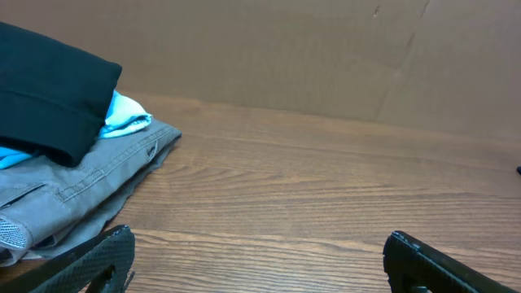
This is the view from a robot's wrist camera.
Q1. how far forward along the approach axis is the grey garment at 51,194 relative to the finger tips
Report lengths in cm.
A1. It's 10cm.

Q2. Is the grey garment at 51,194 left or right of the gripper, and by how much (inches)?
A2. I'd say 7in left.

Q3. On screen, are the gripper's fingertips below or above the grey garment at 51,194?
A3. The gripper's fingertips appear below the grey garment at 51,194 in the photo.

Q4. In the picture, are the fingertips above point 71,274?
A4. Yes.

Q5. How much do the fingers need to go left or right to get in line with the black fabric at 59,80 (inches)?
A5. That's 9in left.

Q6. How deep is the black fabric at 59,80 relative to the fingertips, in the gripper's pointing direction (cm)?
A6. 21cm along the approach axis.

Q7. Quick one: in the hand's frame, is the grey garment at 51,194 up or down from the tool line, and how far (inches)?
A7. You'd move 2in down.

